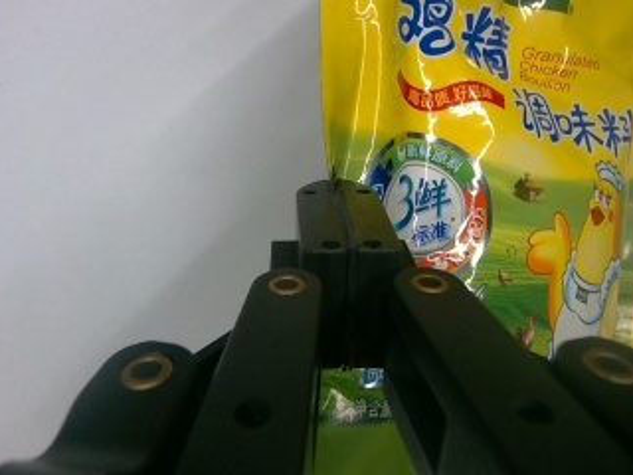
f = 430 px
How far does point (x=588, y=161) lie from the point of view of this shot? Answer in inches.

About 5.0 inches

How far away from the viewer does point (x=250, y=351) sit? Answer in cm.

About 6.1 centimeters

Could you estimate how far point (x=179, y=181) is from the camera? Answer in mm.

About 180 millimeters

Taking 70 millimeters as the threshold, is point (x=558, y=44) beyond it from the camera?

Yes

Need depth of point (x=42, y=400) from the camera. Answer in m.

About 0.156 meters

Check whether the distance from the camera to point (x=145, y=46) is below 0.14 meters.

No

